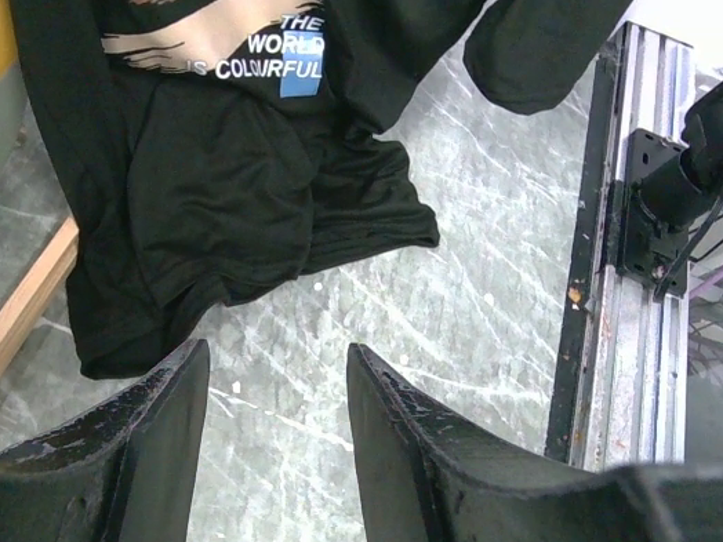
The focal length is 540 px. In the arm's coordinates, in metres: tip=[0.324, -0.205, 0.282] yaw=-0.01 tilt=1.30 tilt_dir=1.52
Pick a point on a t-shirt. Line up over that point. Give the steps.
T-shirt: pixel (211, 91)
Where the gripper would land: (229, 466)
Gap right in the picture ~ -0.034 m
Gap up in the picture ~ 0.273 m
Picture right, in the arm's axes = (cos(yaw), sin(yaw)) = (cos(-0.01), sin(-0.01)) = (1.000, -0.010)
Picture up, in the arm's axes = (-sin(yaw), cos(yaw)) = (0.010, 1.000)
Move = gap right * picture right + gap up * picture up = -0.034 * (1.000, -0.010) + 0.273 * (0.010, 1.000) = (-0.031, 0.273) m
Target = tip + move = (0.324, -0.205) + (-0.031, 0.273) = (0.293, 0.068) m
Length of the move = sqrt((-0.031)**2 + 0.273**2) = 0.275 m
Lined up already (within 0.02 m)? 0.275 >= 0.02, so no
